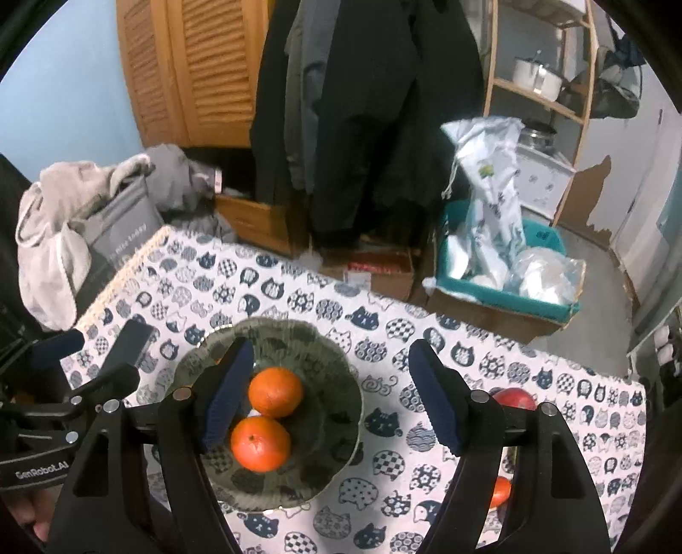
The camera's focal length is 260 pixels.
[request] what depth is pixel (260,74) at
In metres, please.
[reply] Approx. 0.45 metres
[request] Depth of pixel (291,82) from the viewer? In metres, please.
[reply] Approx. 0.42 metres
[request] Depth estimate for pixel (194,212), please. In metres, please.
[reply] Approx. 0.82 metres
